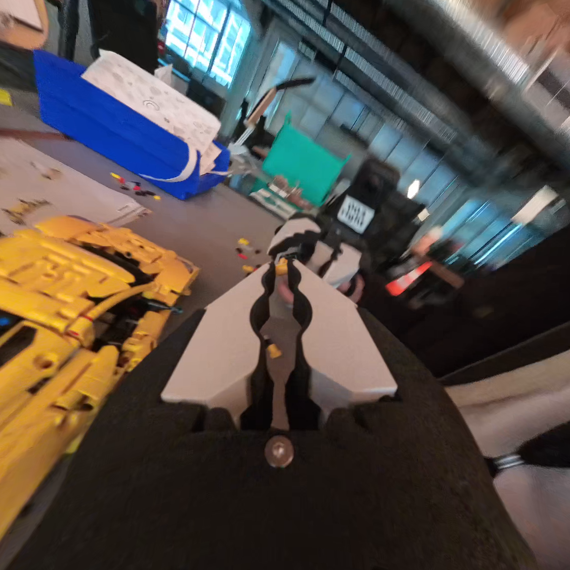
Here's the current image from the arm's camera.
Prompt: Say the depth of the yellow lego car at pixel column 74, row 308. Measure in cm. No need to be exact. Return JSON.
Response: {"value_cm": 13}

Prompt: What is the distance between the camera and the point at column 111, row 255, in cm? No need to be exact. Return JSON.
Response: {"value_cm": 21}

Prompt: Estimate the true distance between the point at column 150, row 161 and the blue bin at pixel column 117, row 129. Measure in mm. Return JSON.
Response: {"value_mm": 67}

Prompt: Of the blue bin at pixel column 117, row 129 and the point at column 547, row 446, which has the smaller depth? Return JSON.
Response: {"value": "point at column 547, row 446"}

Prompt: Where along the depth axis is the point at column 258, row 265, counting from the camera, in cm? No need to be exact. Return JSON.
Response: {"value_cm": 43}

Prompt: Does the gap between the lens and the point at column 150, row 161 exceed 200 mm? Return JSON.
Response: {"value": true}

